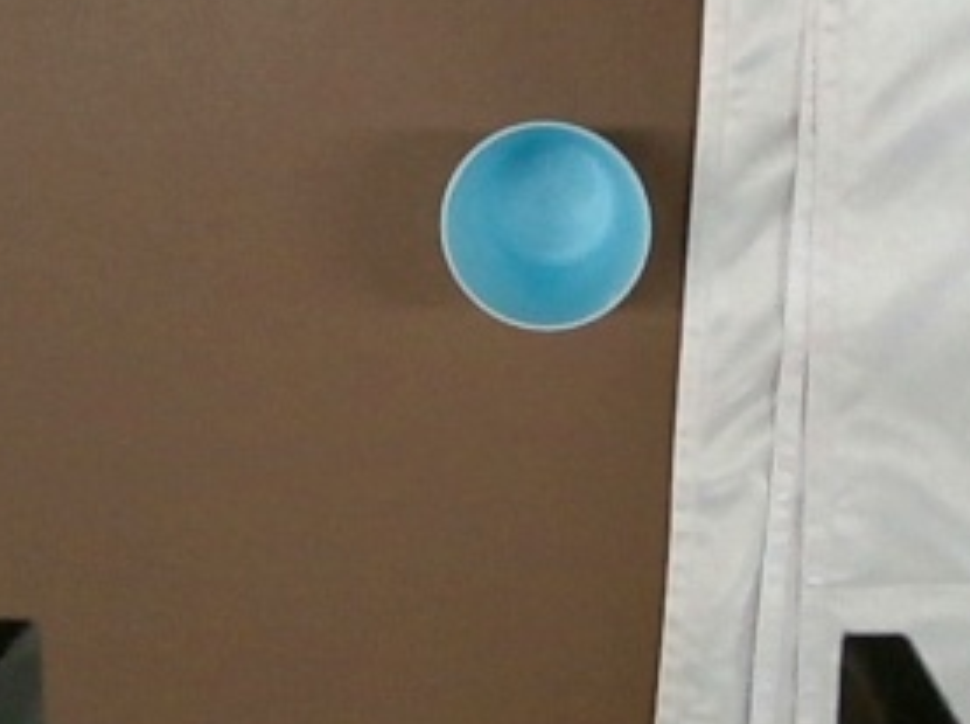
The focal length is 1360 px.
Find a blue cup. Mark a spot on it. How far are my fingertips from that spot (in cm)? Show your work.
Where the fingertips would meet: at (444, 695), depth ≈ 16.4 cm
Blue cup: at (544, 211), depth ≈ 55.6 cm
Forward = object depth − fingertip depth = 55.6 − 16.4 = 39.2 cm
Right of the fingertips ≈ 1.7 cm
Down from the fingertips ≈ -5.1 cm
Distance = √(forward² + right² + down²) = √(39.2² + 1.7² + (-5.1)²) = 39.6 cm
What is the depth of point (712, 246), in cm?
57.2
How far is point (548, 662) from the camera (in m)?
0.592
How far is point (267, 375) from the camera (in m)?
0.588
